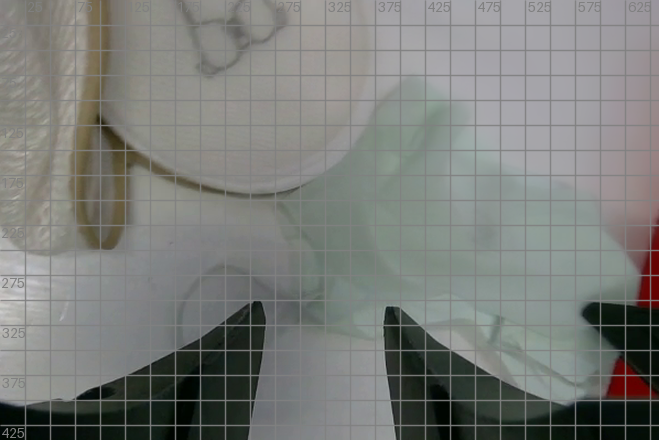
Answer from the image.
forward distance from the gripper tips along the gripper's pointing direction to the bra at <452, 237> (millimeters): 127
